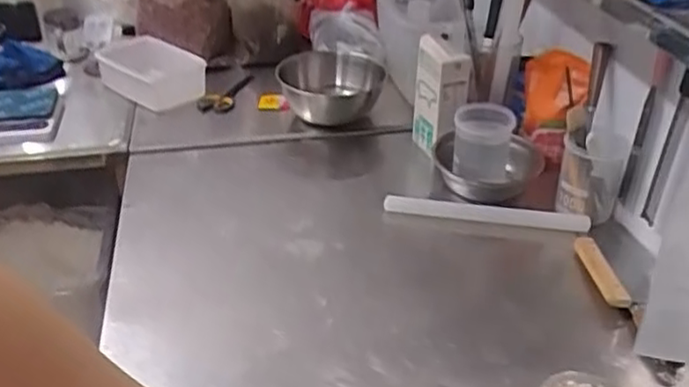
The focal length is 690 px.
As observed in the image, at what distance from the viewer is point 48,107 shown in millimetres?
1365

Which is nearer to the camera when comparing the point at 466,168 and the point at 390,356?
the point at 390,356

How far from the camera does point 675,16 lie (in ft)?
1.957

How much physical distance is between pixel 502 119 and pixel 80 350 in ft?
3.225

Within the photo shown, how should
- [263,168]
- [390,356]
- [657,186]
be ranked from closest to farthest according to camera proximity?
[390,356] < [657,186] < [263,168]

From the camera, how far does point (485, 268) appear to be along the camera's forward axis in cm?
109.8

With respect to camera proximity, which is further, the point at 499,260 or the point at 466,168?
the point at 466,168

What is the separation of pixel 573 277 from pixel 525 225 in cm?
11.5

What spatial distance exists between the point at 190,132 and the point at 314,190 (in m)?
0.321

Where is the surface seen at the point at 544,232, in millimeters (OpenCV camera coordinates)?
(320, 63, 1106)

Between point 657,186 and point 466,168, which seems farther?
point 466,168

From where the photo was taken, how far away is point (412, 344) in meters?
0.899

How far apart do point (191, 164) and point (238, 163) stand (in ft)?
0.304

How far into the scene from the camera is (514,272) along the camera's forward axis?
108.0 centimetres

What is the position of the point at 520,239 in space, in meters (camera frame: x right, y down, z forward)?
(0.282, 0.074, 1.110)

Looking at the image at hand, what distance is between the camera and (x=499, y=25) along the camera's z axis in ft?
4.430

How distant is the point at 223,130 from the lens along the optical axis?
147.1cm

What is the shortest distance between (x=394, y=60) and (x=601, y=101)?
54.4 cm

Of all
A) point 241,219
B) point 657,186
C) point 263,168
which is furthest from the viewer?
point 263,168

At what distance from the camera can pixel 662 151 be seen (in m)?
1.015

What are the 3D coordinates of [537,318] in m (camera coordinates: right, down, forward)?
(0.281, 0.182, 1.005)

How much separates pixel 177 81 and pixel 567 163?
0.867m

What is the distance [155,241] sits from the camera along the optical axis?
3.778ft
